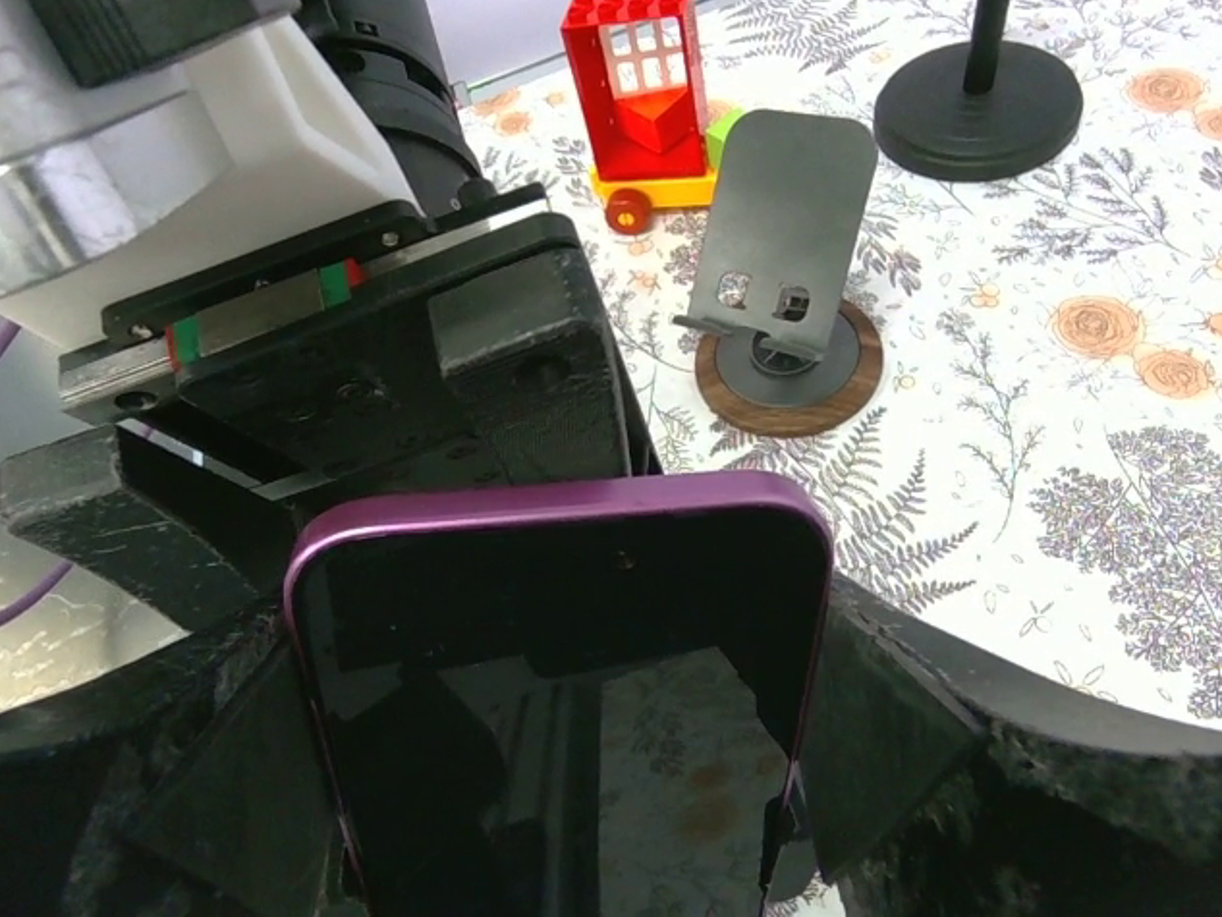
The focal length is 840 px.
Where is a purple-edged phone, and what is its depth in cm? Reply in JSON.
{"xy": [558, 632], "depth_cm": 10.9}
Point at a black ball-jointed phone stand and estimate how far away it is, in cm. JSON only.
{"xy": [979, 107], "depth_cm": 47.4}
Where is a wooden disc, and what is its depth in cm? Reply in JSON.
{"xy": [780, 423], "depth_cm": 40.8}
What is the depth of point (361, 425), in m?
0.13
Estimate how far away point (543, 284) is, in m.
0.11
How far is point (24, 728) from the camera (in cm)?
7.1
